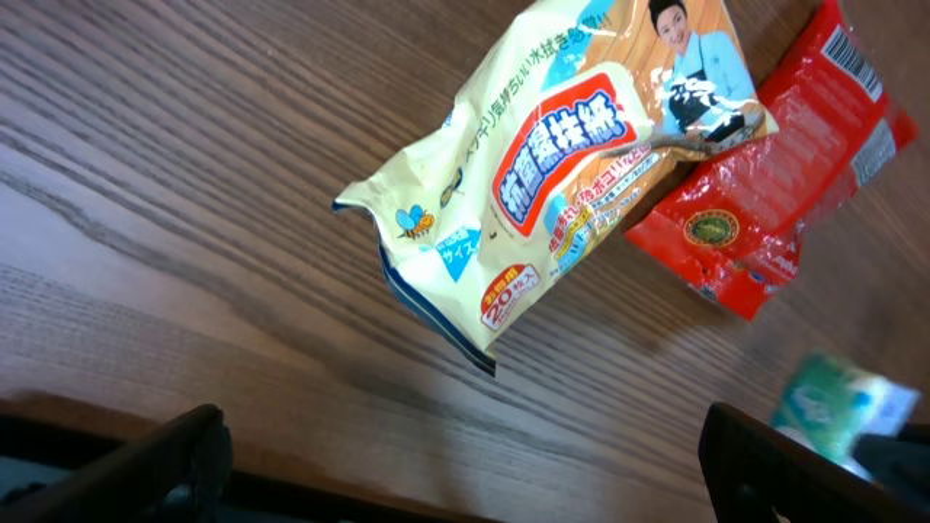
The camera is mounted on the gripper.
What is the separation between the fingertips and the red packet seen at (721, 230)?
0.235 m
Where is the yellow snack bag seen at (608, 93) left-right relative to the gripper fingers, and how far?
Right by 0.064 m
The yellow snack bag seen at (608, 93) — how far ahead of the fingertips along the approach axis?
0.152 m
What's the forward offset of the white barcode seen at (840, 51) from the fingertips along the tool axis?
0.201 m
What move in the plane at right angles to the fingers makes the tool tip face the white barcode seen at (840, 51) head-on?
Right by 0.198 m, then up by 0.064 m
Please tell me how far I should go up or down in the gripper frame to center on the yellow snack bag seen at (608, 93).
Up by 0.048 m
